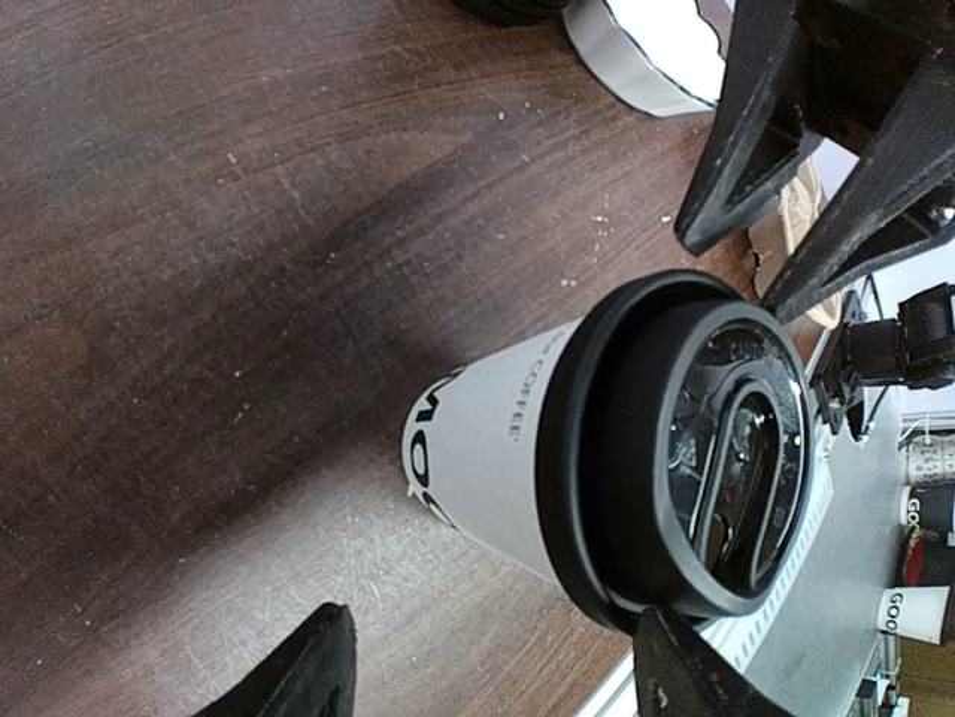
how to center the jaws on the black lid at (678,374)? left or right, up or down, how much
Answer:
right 0.032 m, up 0.051 m
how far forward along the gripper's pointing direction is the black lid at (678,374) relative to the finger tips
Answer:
0.016 m
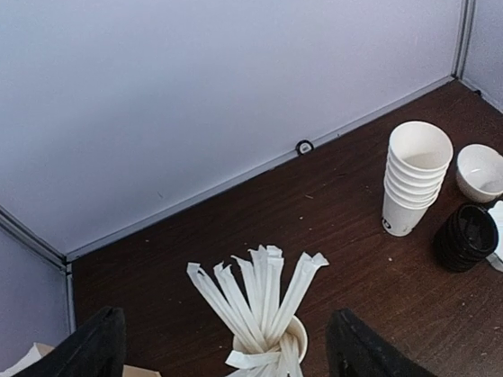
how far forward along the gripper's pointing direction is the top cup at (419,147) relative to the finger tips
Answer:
0.294 m
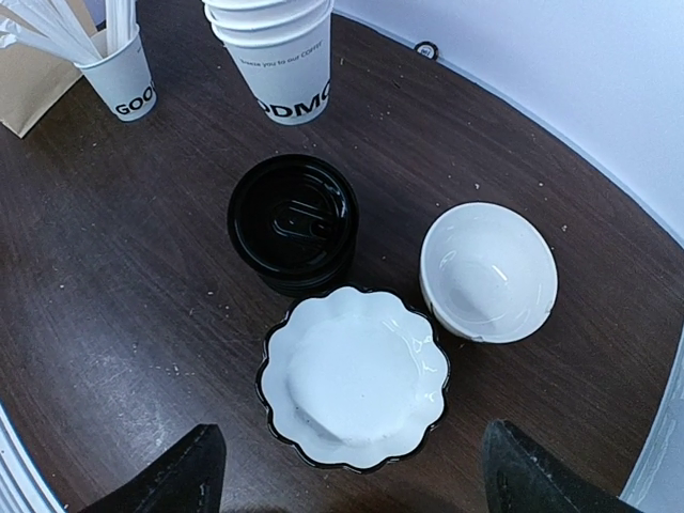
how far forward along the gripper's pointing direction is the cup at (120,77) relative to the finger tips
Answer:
0.321 m
